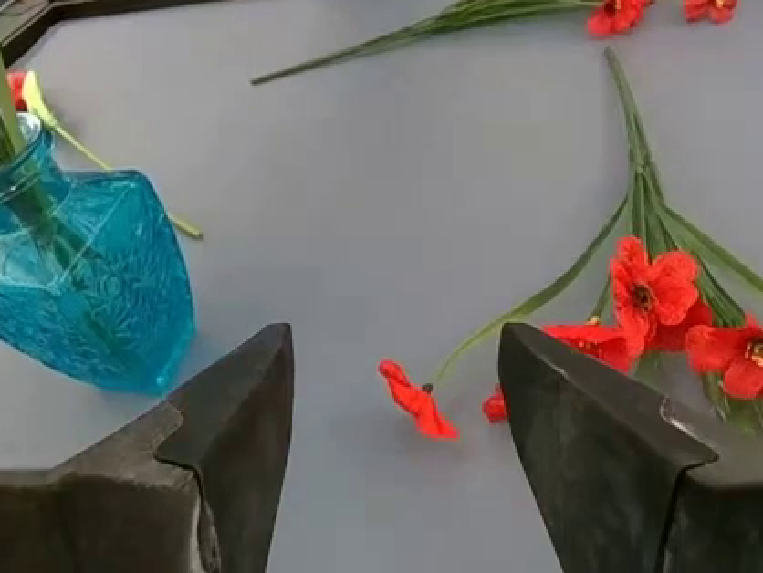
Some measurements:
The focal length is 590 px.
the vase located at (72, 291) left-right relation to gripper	left
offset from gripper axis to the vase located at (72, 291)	left: 10.6 cm; down: 3.0 cm
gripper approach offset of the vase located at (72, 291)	9.5 cm
